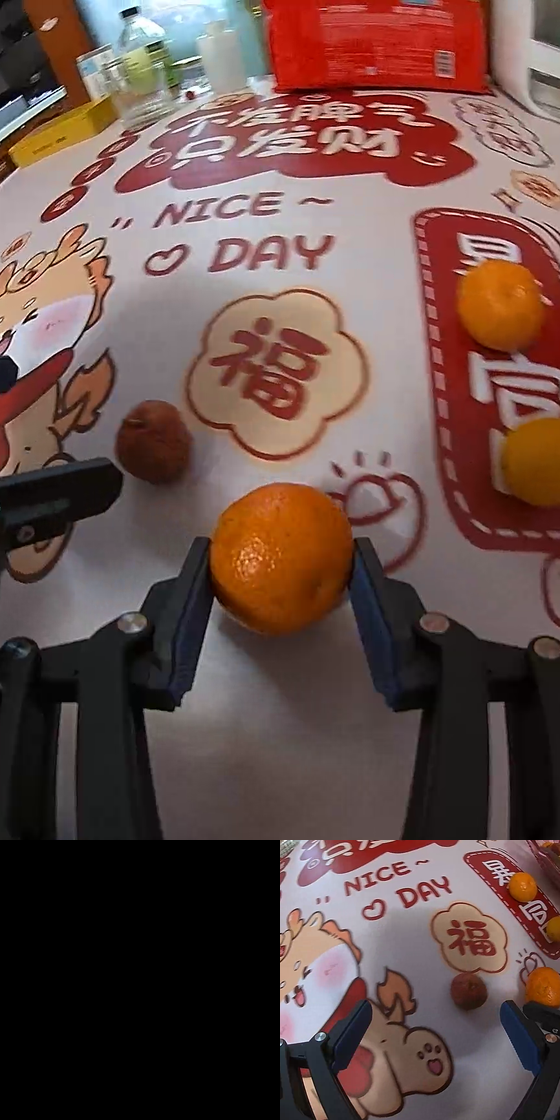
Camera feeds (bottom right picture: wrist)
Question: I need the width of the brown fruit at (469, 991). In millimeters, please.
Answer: Roughly 30 millimeters

